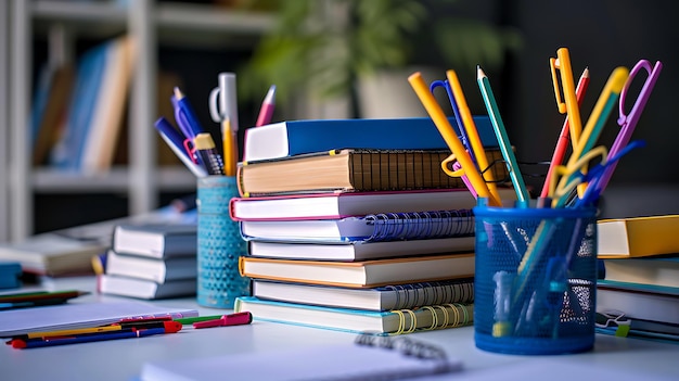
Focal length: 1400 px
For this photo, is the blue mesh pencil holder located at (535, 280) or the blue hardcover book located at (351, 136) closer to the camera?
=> The blue mesh pencil holder, I think.
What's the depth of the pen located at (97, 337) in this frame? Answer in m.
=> It's 0.998 m away.
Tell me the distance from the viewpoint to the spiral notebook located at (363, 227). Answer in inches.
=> Roughly 39.2 in.
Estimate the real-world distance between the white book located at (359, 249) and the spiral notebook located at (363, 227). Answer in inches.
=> Around 0.6 in.
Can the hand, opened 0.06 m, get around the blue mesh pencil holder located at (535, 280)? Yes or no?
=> no
